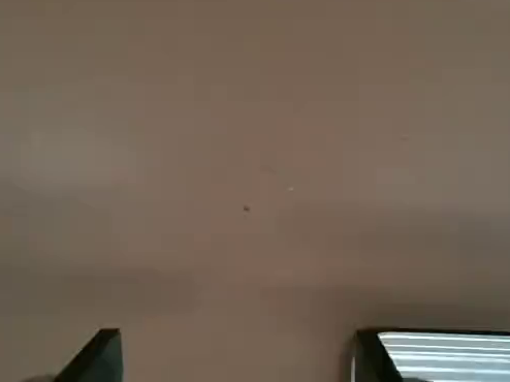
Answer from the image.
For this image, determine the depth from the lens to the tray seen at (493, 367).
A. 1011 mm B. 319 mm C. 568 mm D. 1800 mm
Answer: B
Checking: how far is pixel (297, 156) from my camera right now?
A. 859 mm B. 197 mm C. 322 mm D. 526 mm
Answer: C
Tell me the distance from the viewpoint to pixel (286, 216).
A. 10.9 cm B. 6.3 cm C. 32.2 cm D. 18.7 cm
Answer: C
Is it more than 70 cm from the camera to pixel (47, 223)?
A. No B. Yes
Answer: A
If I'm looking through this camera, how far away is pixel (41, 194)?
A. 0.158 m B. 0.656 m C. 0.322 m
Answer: C
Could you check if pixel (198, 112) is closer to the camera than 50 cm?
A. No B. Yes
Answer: B
